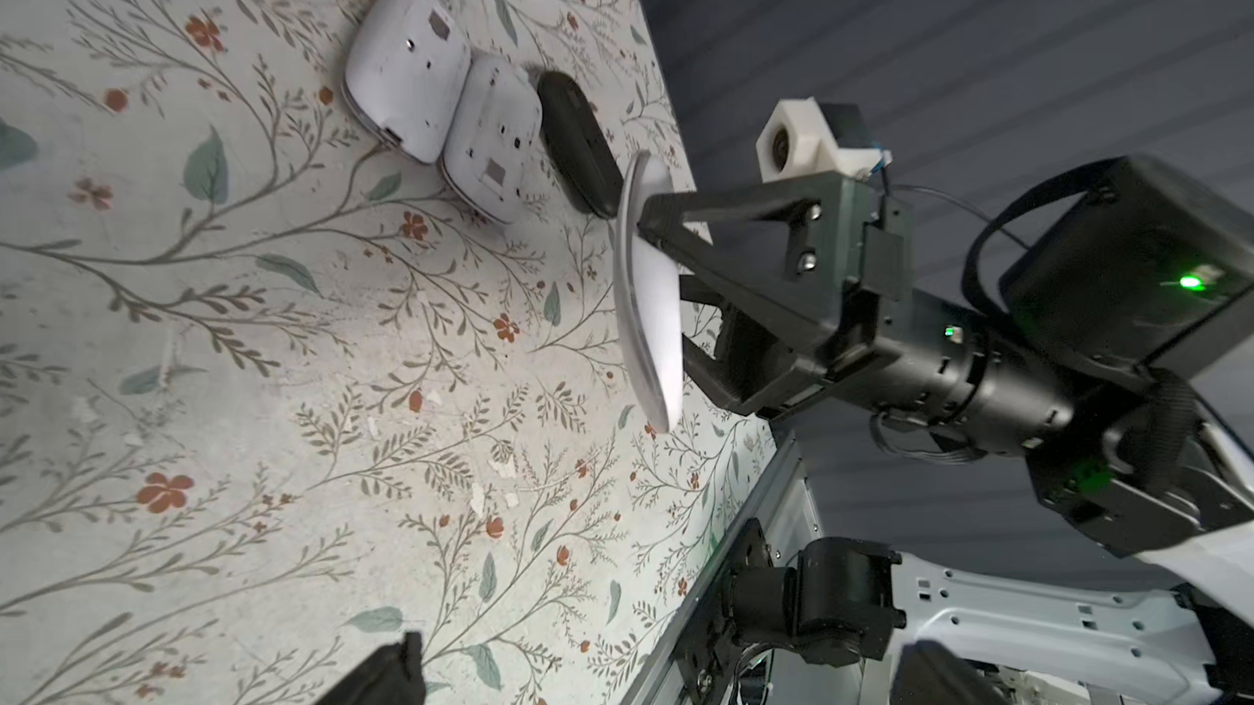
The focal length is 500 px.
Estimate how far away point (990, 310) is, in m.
0.217
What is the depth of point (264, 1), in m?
0.237
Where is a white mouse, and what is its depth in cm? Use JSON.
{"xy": [410, 53], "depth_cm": 26.8}
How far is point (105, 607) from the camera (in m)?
0.161
